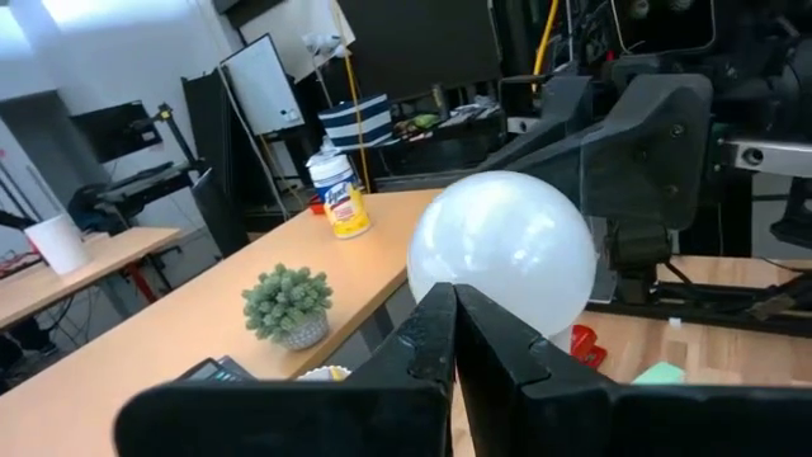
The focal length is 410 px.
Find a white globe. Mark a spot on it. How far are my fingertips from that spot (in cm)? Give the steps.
Where the fingertips would meet: pixel (447, 304), depth ≈ 11.0 cm
White globe: pixel (503, 236), depth ≈ 11.2 cm
Forward = object depth − fingertip depth = 11.2 − 11.0 = 0.2 cm
Right of the fingertips ≈ 1.5 cm
Down from the fingertips ≈ -1.8 cm
Total distance = √(forward² + right² + down²) = √(0.2² + 1.5² + (-1.8)²) = 2.4 cm
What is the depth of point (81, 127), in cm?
263.5
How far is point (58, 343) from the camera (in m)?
2.63
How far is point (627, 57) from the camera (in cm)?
17.0
